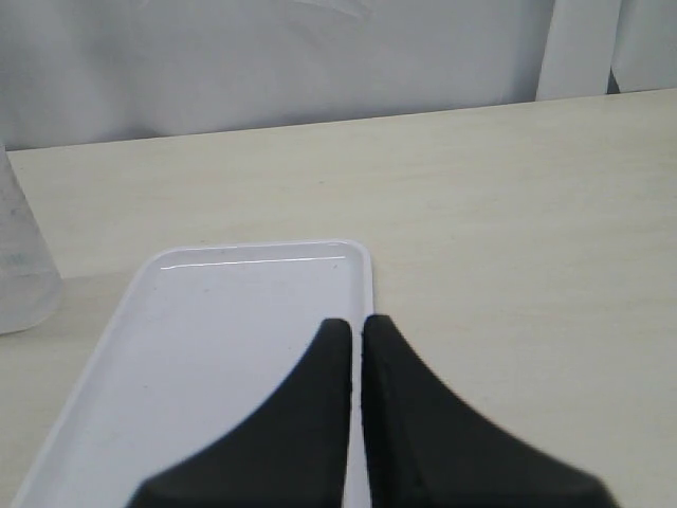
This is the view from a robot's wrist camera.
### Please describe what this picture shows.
The picture shows a flat white tray on a pale, wood-like surface, with dark gripper fingers in the foreground, part of a translucent or greyish object at the left edge, and a light grey backdrop behind.

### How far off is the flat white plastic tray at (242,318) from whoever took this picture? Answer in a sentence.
The estimated depth of the flat white plastic tray at (242,318) from the camera is 398 mm.

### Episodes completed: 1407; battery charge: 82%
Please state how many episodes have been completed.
The number of episodes completed is 1407.

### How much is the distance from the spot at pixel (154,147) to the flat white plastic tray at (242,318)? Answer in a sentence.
Measured in 3D, the distance from the spot at pixel (154,147) to the flat white plastic tray at (242,318) is 376 mm.

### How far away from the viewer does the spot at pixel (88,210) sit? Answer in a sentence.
The distance from the camera to the spot at pixel (88,210) is 562 mm.

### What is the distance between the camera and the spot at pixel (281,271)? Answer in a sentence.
The distance from the camera to the spot at pixel (281,271) is 440 mm.

